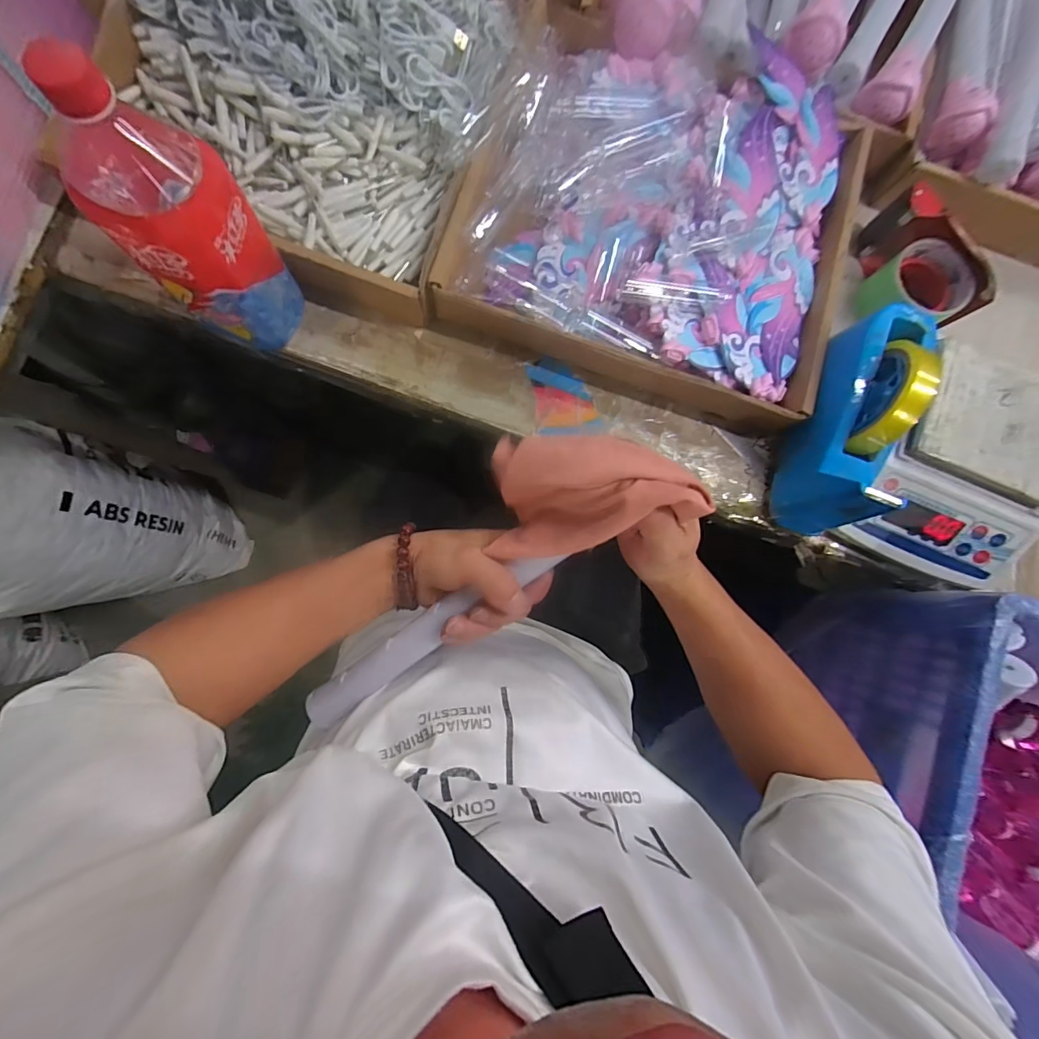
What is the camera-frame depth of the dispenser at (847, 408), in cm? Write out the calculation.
Edge pixels: (892, 305), (821, 534)
Physical size across the view: about 21.8 cm
Size in the image = sqrt((892 - 821)^2 + (534 - 305)^2) = 240 px
Focal length: about 450 px
Depth = focal length * physical size / size in the image = 450 * 21.8 / 240 = 40.9 cm
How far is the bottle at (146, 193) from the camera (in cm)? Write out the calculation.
Edge pixels: (21, 63), (302, 315)
Physical size across the view: about 27.2 cm
Size in the image = sqrt((302 - 21)^2 + (315 - 63)^2) = 377 px
Depth = focal length * physical size / size in the image = 450 * 27.2 / 377 = 32.5 cm
